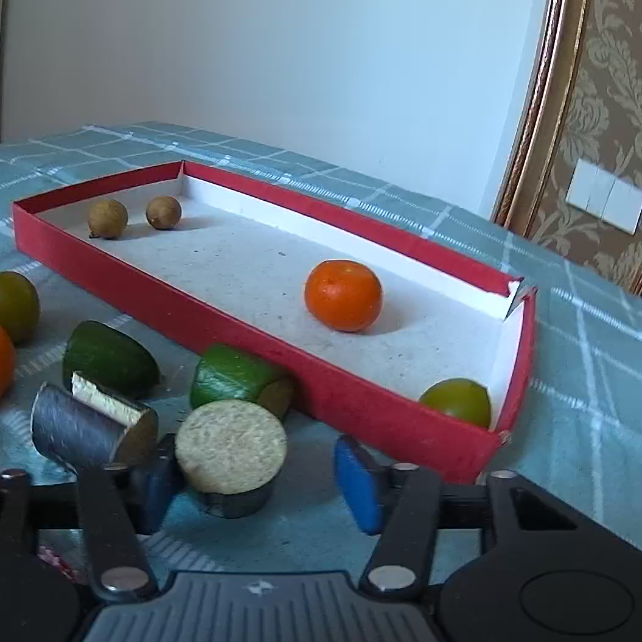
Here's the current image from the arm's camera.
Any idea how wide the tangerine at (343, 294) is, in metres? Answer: 0.045 metres
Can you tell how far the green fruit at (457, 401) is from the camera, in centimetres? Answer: 17.8 centimetres
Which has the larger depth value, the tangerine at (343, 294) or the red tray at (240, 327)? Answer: the tangerine
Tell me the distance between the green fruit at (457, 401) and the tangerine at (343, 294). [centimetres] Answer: 9.4 centimetres
